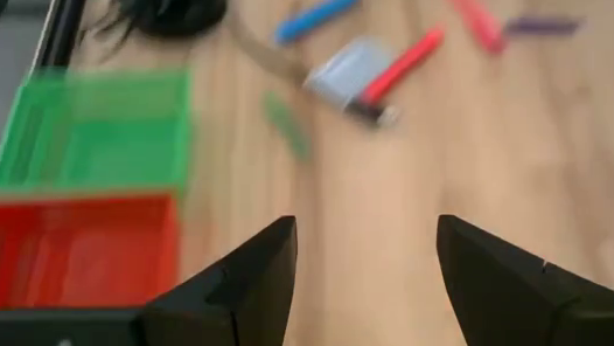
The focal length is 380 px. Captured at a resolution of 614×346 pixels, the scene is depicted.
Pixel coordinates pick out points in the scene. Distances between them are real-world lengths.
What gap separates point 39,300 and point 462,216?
37.8 cm

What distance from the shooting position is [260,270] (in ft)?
0.237

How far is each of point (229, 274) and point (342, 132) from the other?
1.060 ft

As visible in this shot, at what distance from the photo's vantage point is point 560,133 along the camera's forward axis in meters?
0.371

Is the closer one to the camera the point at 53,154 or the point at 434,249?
the point at 434,249

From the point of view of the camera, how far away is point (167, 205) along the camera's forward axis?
0.312 m

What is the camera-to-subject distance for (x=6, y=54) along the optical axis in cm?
155.7

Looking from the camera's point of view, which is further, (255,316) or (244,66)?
(244,66)

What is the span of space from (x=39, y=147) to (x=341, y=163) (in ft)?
0.927

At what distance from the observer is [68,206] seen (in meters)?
0.325

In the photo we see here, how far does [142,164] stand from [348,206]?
8.04 inches

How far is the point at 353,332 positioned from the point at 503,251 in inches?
10.38

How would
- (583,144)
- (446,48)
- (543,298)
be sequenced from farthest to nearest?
(446,48), (583,144), (543,298)

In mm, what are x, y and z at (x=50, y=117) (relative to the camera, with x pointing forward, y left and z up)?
(385, 249, 54)

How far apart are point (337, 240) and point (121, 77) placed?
0.251 meters

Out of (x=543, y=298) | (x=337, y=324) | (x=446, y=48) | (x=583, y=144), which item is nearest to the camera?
(x=543, y=298)

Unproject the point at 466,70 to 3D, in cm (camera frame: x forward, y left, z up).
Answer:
(40.5, -17.7, 11.3)

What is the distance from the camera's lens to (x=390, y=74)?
393 mm

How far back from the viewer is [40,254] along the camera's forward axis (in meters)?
0.350

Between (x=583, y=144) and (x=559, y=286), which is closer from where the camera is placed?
(x=559, y=286)

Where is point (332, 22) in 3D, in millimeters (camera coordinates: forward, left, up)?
(439, -30, 176)

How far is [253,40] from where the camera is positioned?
0.435m

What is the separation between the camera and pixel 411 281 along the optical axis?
0.326m
